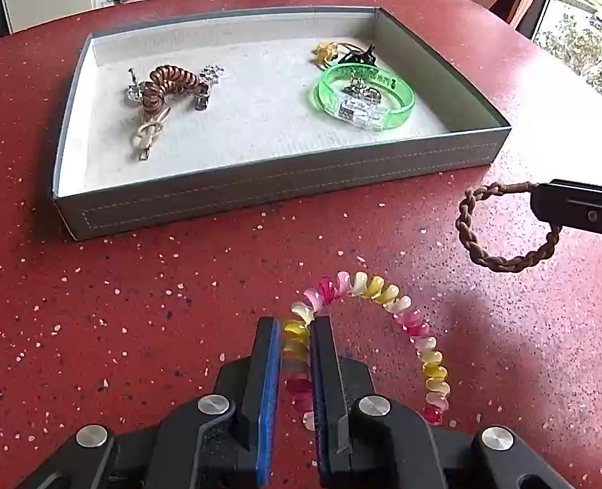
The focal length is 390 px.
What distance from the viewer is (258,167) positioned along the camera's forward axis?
0.637ft

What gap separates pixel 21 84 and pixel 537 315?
0.464 meters

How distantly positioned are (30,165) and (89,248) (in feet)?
0.333

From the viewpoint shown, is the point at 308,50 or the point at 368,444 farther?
the point at 308,50

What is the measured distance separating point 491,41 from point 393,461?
54.0 centimetres

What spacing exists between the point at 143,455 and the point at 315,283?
5.43 inches

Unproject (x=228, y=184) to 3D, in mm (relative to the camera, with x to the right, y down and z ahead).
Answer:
(-37, -31, 198)

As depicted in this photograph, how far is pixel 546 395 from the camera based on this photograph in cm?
16.8

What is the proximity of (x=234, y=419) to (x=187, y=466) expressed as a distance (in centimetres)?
1.8

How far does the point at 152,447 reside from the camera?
6.9 centimetres

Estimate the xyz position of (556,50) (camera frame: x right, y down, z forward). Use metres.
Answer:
(3.017, -2.227, 3.500)

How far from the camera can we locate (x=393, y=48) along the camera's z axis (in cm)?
34.9

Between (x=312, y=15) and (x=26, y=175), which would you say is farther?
(x=312, y=15)

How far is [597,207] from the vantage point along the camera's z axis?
0.131 m

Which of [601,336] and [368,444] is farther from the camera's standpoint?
[601,336]

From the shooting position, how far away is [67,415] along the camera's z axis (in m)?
0.143

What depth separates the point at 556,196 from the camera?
6.07 inches

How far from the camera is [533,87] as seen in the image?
1.211ft

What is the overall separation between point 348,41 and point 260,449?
1.257ft

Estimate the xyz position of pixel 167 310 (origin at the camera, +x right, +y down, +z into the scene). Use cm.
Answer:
(-6.4, 3.2, 18.0)

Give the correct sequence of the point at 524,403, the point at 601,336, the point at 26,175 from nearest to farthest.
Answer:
the point at 524,403, the point at 601,336, the point at 26,175

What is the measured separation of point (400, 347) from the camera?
180mm

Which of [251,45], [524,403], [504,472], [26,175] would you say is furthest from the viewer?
[251,45]
